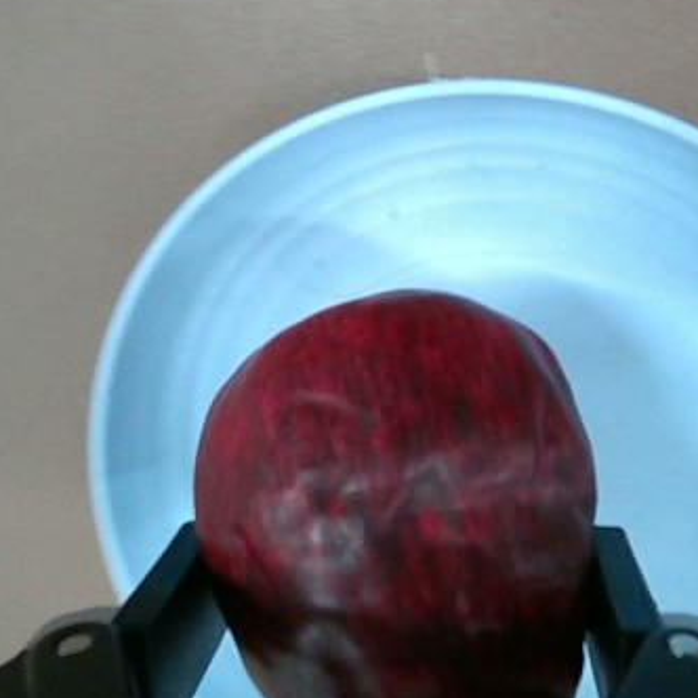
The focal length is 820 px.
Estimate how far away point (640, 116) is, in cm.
16.7
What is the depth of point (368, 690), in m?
0.119
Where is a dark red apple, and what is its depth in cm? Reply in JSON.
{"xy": [398, 493], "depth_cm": 12.0}
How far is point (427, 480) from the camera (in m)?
0.121
